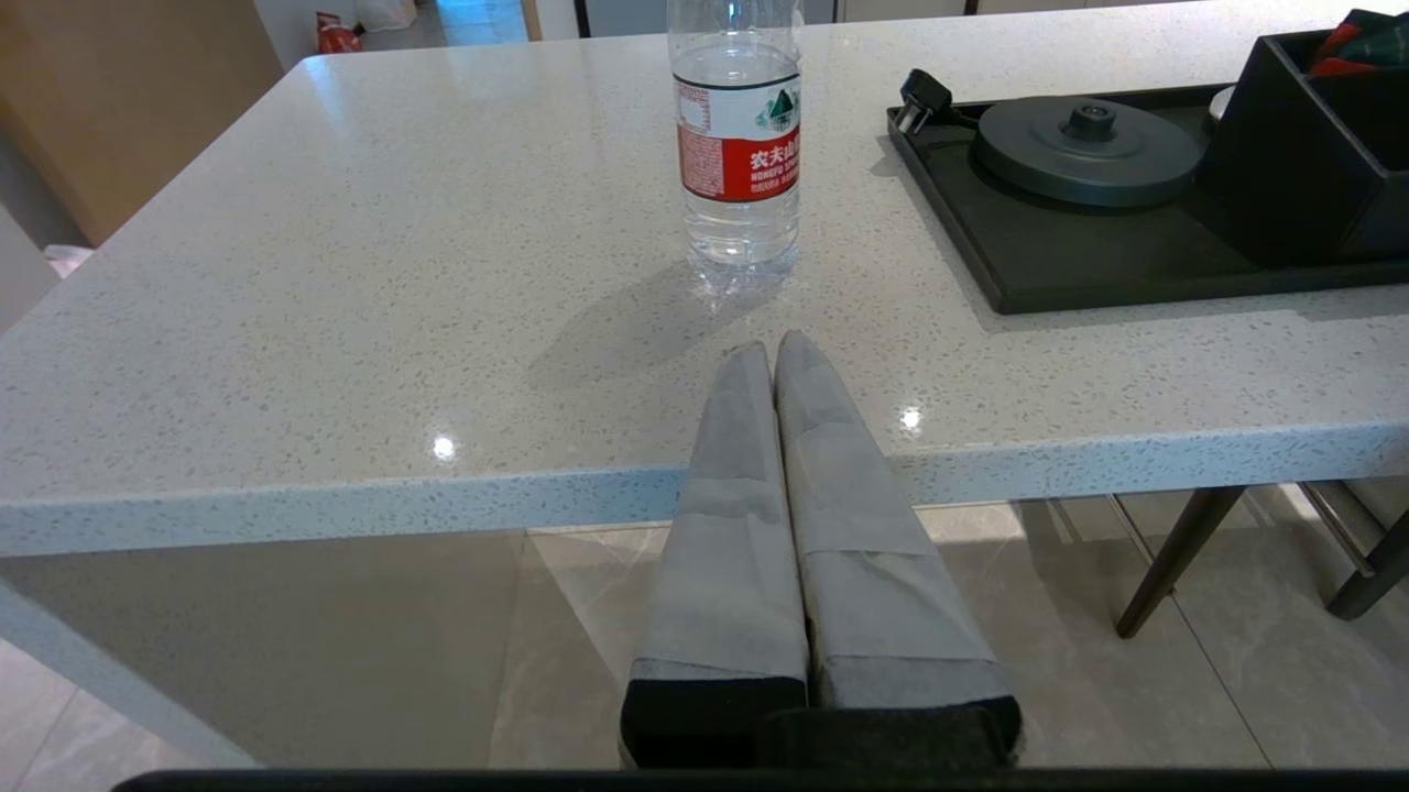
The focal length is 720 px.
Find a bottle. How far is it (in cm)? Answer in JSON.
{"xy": [735, 53], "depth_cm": 32.0}
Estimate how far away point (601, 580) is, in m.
1.39
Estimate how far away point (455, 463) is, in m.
0.33
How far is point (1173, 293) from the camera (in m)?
0.38
